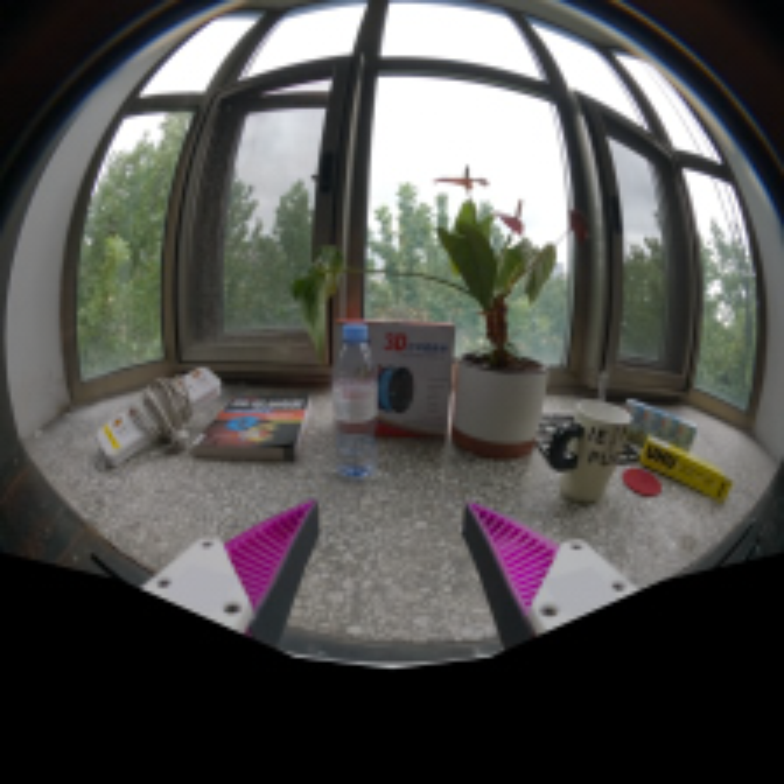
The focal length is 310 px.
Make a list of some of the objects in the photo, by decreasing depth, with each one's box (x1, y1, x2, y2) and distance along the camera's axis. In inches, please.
- white product box: [368, 318, 455, 438], 20.7 in
- book: [189, 396, 308, 462], 20.4 in
- potted plant: [290, 168, 556, 458], 18.1 in
- clear plastic water bottle: [332, 322, 378, 480], 15.4 in
- white mug: [550, 399, 630, 504], 12.7 in

